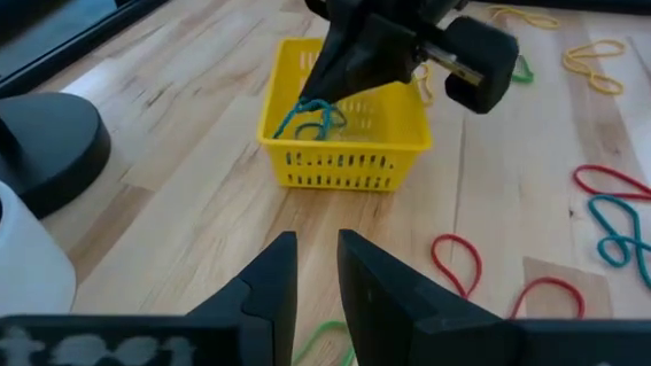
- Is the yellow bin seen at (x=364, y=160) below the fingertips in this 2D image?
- no
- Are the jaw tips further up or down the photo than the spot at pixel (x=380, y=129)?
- down
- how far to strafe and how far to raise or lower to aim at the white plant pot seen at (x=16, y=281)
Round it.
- 6 inches left / 2 inches down
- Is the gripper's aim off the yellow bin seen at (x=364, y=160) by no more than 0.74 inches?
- no
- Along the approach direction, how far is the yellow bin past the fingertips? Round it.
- 6 inches
